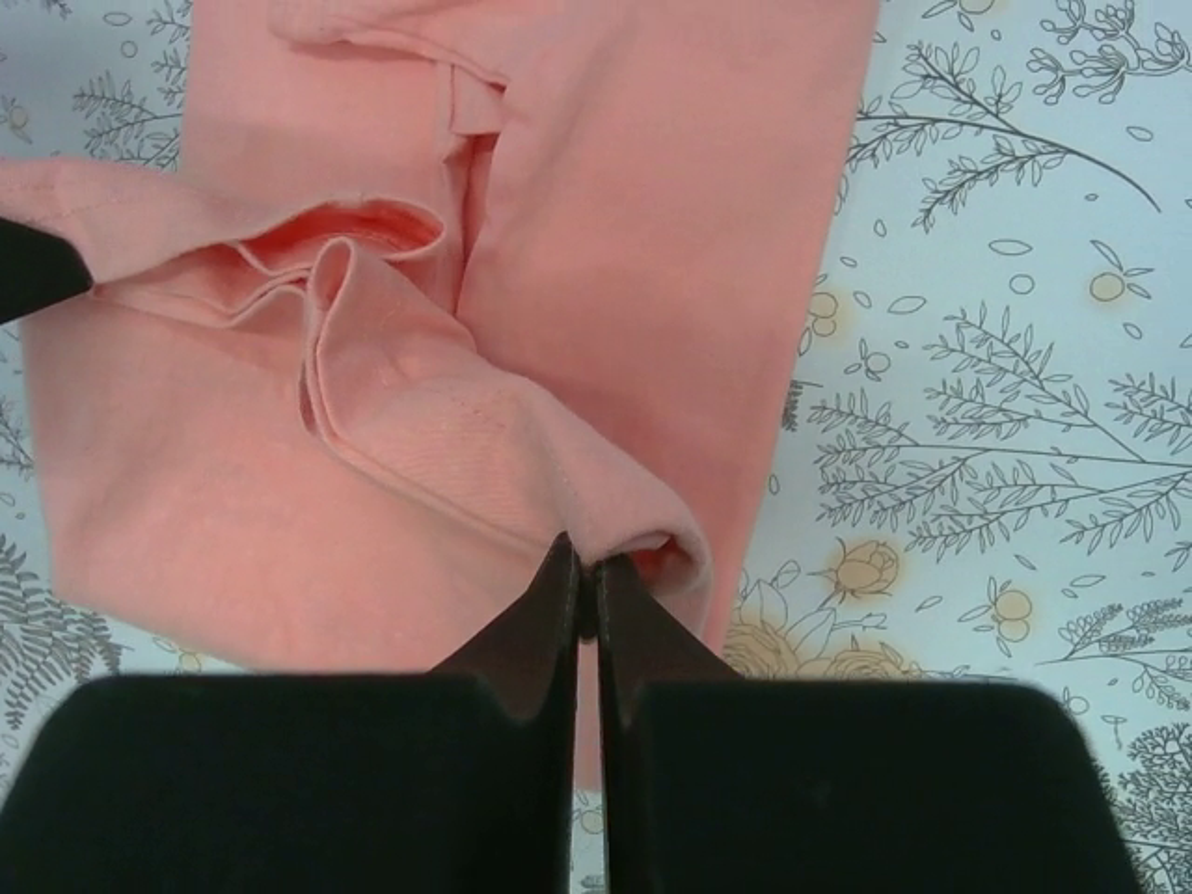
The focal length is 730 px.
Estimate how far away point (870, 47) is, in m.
0.210
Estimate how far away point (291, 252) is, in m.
0.174
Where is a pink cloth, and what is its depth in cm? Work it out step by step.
Position in the image: (531, 157)
Opposite edges: (23, 335), (796, 335)
Span in the image = 796 - 23 = 773 px
True span ≈ 21.7 cm
Distance = focal length × true span / span in the image = 730 × 21.7 / 773 = 20.5 cm
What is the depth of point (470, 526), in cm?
15.7
